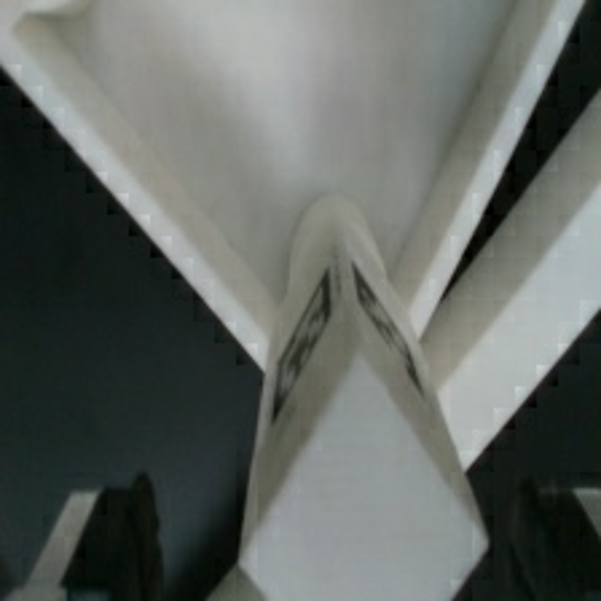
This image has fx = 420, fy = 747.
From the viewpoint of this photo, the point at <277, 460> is 8cm away.
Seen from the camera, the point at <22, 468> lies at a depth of 18cm.
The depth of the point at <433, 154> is 16cm.
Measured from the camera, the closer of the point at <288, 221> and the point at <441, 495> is the point at <441, 495>.
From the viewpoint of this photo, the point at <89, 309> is 17cm away.
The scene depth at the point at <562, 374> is 17cm.
